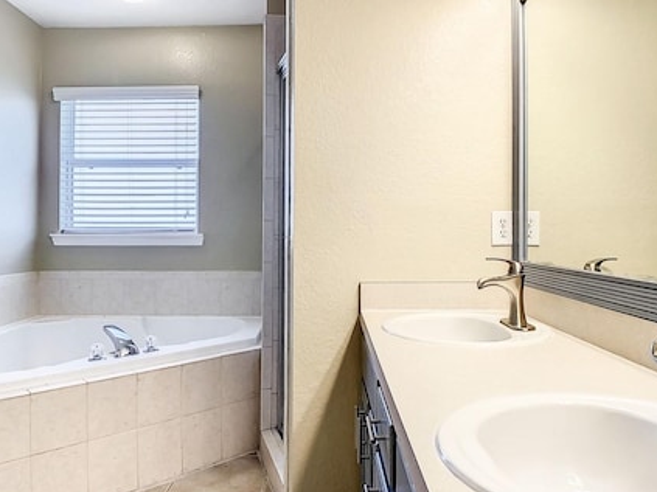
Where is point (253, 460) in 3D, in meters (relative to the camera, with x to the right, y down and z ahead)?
(-0.37, 1.05, 2.42)

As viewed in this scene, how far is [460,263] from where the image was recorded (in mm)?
1754

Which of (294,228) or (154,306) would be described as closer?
(294,228)

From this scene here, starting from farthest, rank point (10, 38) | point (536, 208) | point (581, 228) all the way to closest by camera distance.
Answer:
point (10, 38) → point (536, 208) → point (581, 228)

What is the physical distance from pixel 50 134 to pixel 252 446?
233 centimetres

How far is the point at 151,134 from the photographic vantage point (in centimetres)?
313

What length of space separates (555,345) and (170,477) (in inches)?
69.9

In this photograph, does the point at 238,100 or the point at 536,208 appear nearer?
the point at 536,208

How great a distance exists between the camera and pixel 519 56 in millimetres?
1679

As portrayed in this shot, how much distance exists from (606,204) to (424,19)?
90cm

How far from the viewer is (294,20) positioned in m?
1.70

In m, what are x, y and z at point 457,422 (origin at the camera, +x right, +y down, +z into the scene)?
(0.19, 0.26, 0.74)

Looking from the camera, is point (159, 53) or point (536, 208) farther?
point (159, 53)

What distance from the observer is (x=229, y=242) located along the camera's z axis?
10.3 feet

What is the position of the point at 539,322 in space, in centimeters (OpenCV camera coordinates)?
(68, 24, 160)

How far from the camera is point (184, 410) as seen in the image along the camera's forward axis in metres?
2.25

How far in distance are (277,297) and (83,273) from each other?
1.47 m

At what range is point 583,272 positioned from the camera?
4.40 ft

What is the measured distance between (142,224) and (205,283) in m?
0.57

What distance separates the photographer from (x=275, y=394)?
2470 mm

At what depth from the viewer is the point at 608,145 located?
126 centimetres

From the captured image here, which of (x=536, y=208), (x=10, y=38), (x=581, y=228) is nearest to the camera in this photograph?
(x=581, y=228)

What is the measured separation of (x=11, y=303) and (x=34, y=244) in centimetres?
42
